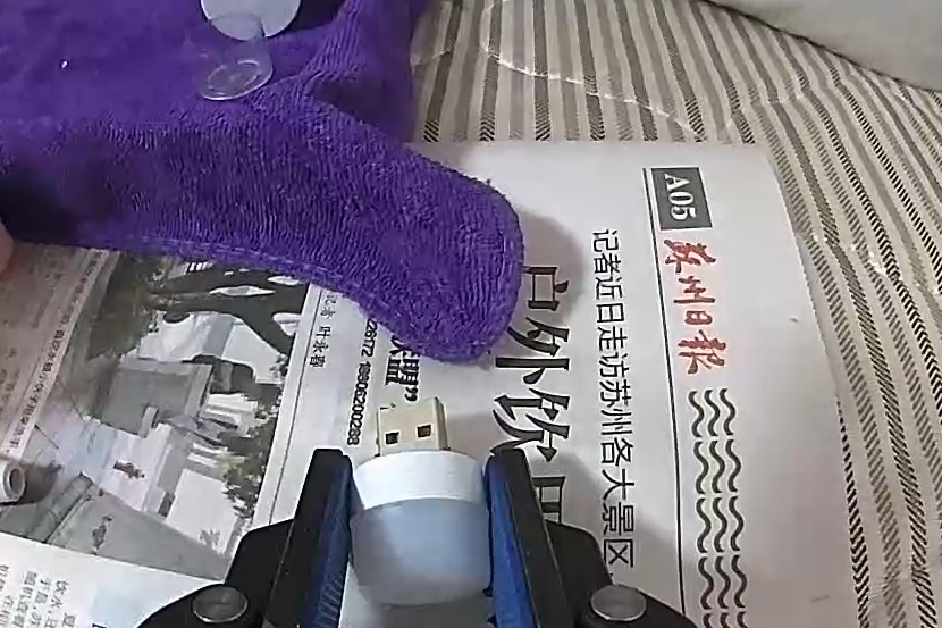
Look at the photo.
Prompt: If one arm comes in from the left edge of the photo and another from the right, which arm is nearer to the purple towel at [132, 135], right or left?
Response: Left

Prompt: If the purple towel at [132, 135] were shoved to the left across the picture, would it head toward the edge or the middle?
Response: The edge

